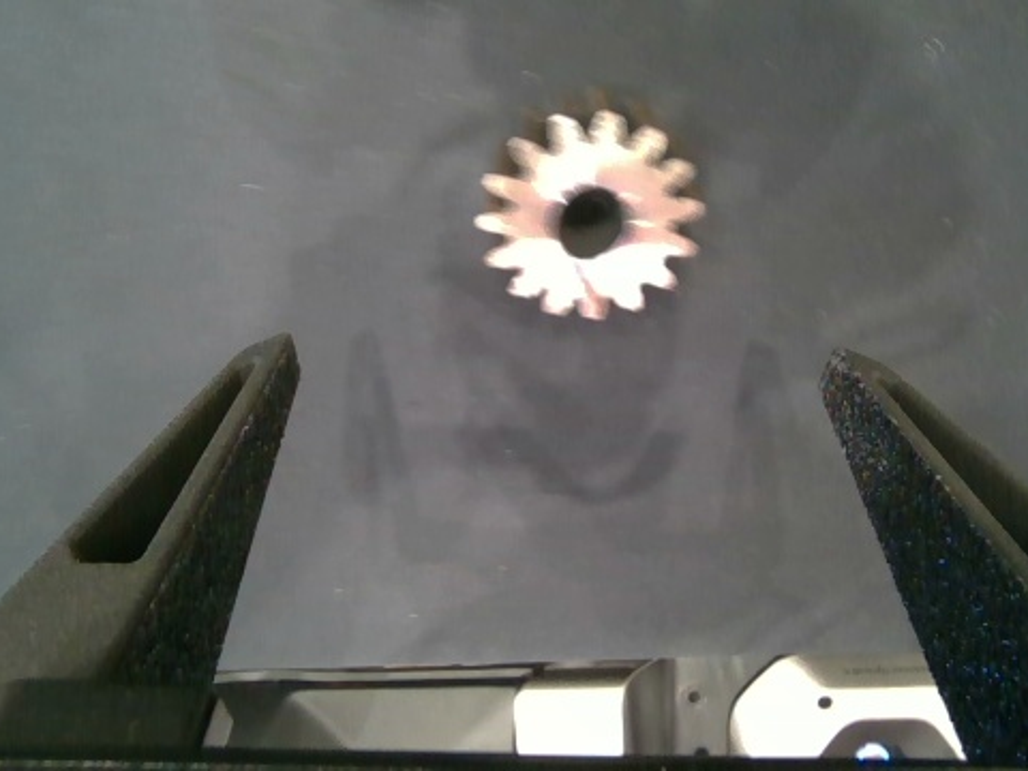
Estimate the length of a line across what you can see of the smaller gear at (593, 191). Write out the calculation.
Real size: about 4.0 cm
Edge pixels: (574, 306), (607, 112)
Size in pixels = sqrt((607 - 574)^2 + (306 - 112)^2) = 197 px
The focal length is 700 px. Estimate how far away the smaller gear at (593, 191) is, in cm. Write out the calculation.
Depth = focal length * real size / size in pixels = 700 * 4.0 / 197 = 14.2 cm
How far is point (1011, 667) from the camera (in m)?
0.078
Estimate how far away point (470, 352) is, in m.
0.181
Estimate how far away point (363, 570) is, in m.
0.232
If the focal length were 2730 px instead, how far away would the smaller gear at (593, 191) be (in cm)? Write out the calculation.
Depth = focal length * real size / size in pixels = 2730 * 4.0 / 197 = 55.4 cm
